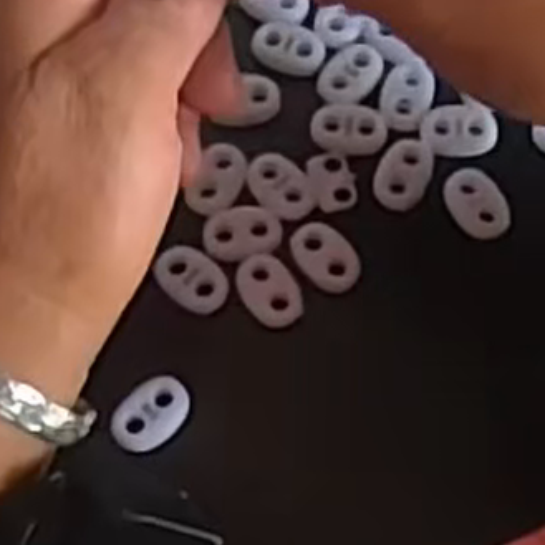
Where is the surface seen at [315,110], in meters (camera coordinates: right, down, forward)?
(0.013, -0.048, 0.368)

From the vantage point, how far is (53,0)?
0.878 ft

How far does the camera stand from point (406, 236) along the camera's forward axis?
1.157 feet

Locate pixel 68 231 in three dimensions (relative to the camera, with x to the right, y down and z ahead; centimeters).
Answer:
(-4.2, -0.9, 25.9)

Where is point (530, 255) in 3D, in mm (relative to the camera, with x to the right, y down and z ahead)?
(74, -5, 350)

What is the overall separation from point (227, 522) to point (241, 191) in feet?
0.31

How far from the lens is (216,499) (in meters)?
0.34

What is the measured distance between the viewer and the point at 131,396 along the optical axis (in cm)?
33.4

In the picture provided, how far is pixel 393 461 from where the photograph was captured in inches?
13.32

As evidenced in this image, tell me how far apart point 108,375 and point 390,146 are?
10.6 cm

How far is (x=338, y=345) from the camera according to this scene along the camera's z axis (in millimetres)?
346

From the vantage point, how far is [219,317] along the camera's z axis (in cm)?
34.7

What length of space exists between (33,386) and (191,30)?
8.6cm

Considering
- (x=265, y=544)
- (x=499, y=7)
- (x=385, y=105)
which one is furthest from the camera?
(x=385, y=105)

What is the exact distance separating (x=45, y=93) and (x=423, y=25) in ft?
0.27

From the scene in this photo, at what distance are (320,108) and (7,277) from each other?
0.449ft

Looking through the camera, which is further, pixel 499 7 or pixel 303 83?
pixel 303 83

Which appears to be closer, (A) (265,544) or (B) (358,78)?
(A) (265,544)

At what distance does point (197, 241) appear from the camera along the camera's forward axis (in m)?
0.35

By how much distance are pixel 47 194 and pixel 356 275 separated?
0.12 meters

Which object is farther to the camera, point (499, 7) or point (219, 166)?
point (219, 166)

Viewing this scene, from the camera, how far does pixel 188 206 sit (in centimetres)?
35.7

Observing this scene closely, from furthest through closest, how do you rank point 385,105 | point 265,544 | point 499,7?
point 385,105, point 265,544, point 499,7
